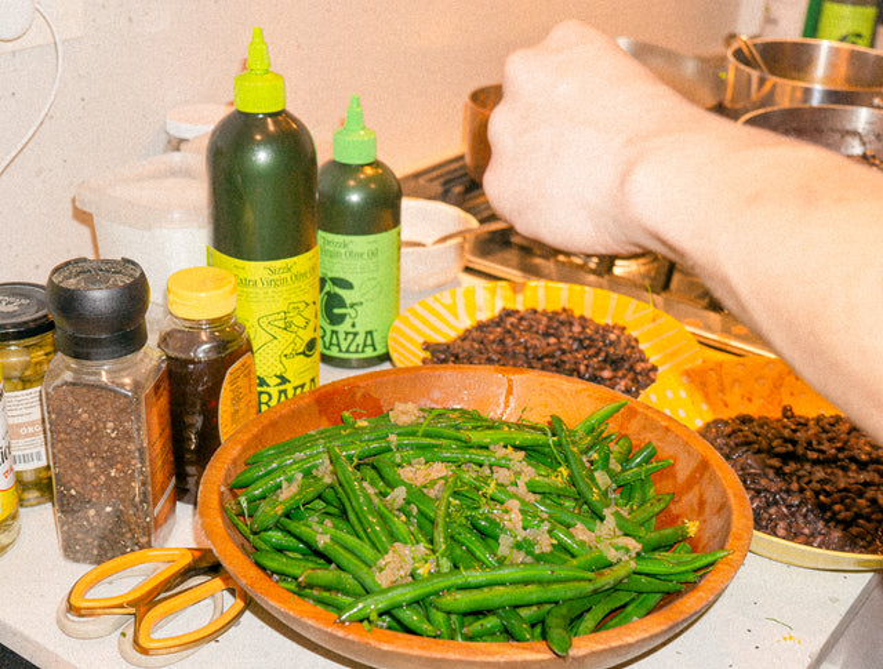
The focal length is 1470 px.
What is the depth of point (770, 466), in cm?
104.1
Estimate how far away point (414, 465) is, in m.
0.939
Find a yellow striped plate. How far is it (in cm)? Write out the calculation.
Position in the image: (538, 295)
Edges: (400, 315), (693, 337)
Size in pixels = √((693 - 400)² + (337 - 315)²) = 294 px
True size ≈ 24.7 cm
Distance = focal length · true size / size in pixels = 1470 · 24.7 / 294 = 123.5 cm
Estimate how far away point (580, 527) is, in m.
0.903
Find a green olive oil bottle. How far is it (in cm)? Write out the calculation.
Position in the image: (268, 226)
Edges: (254, 31), (287, 397)
Size in pixels = √((287 - 254)² + (397 - 31)²) = 367 px
True size ≈ 25.4 cm
Distance = focal length · true size / size in pixels = 1470 · 25.4 / 367 = 101.7 cm
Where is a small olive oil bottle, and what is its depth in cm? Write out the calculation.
Position in the image: (356, 247)
Edges: (356, 95), (356, 366)
Size in pixels = 366 - 95 = 271 px
True size ≈ 20.8 cm
Distance = focal length · true size / size in pixels = 1470 · 20.8 / 271 = 112.8 cm
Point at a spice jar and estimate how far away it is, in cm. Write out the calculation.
Position in the image: (106, 413)
Edges: (98, 261), (115, 553)
Size in pixels = √((115 - 98)² + (553 - 261)²) = 292 px
True size ≈ 18.4 cm
Distance = focal length · true size / size in pixels = 1470 · 18.4 / 292 = 92.6 cm
